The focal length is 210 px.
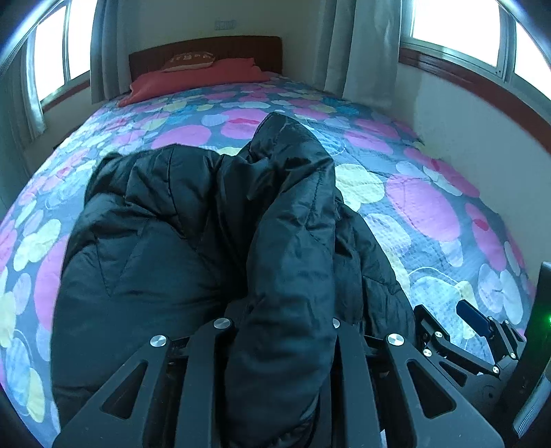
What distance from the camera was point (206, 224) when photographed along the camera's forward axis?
0.176m

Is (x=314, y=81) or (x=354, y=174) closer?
(x=354, y=174)

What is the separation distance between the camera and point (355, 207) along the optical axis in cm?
29.2

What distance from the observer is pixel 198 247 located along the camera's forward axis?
177 mm

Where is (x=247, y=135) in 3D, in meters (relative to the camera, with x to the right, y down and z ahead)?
(-0.067, -0.212, 0.433)

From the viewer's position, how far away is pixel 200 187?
0.575 ft

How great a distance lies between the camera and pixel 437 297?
0.647 ft

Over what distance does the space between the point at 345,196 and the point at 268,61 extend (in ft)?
5.349

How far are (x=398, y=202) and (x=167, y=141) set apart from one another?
0.507m

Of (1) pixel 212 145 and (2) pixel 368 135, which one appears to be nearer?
(1) pixel 212 145

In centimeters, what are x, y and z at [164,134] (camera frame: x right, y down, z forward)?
(-29.3, -24.8, 44.8)

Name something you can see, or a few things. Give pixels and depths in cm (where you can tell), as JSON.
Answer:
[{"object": "wooden headboard", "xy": [207, 48]}, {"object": "red pillow", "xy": [193, 81], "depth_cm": 91.5}, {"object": "black puffer jacket", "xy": [162, 241]}]

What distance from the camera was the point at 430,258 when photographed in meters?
0.235

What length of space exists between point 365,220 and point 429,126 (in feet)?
1.835

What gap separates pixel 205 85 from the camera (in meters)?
0.933

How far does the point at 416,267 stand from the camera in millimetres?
227

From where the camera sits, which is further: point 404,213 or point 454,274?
point 404,213

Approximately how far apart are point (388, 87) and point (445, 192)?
42.6cm
